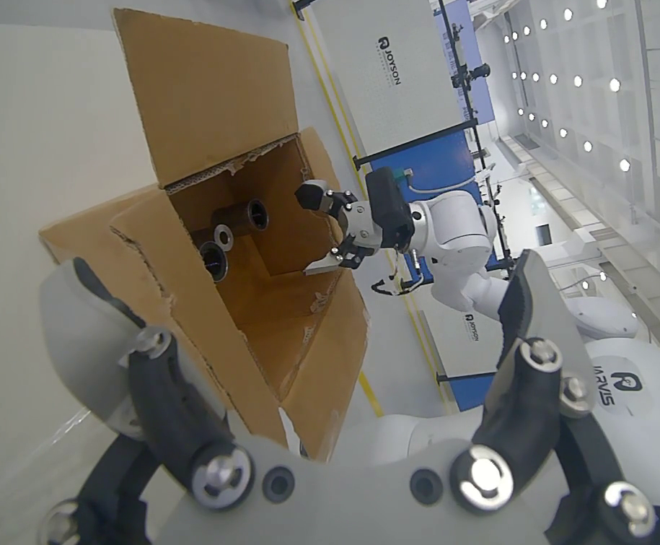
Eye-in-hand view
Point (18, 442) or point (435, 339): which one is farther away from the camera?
point (435, 339)
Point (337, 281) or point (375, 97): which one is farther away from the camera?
point (375, 97)
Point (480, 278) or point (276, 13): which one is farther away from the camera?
point (276, 13)
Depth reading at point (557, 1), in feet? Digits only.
17.6
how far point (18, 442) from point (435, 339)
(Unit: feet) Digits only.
13.2
